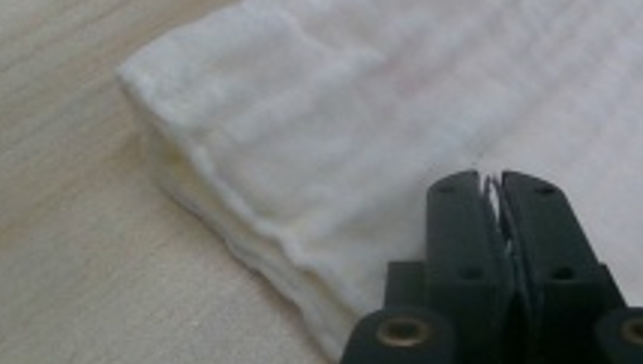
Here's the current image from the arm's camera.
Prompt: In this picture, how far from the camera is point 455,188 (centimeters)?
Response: 9.3

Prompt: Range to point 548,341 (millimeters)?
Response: 70

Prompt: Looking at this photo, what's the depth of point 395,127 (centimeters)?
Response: 10.4

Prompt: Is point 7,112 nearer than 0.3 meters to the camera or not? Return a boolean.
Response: True

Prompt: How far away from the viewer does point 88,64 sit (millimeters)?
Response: 126

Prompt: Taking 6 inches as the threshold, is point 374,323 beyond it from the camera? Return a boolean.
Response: False

